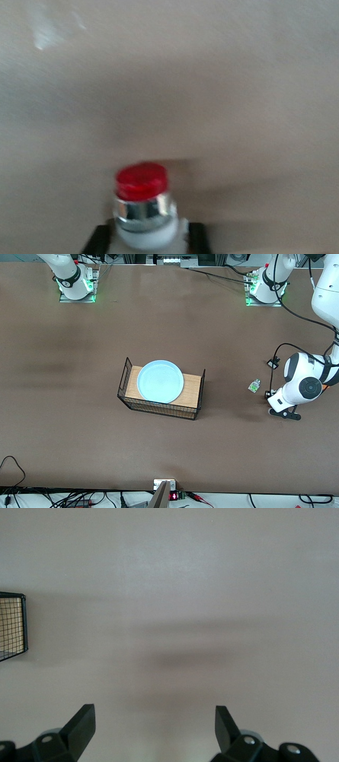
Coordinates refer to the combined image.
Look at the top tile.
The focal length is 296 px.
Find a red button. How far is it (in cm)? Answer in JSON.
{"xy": [142, 181], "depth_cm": 12.7}
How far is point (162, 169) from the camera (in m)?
0.137
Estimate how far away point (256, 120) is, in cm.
13.6
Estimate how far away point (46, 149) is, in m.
0.146
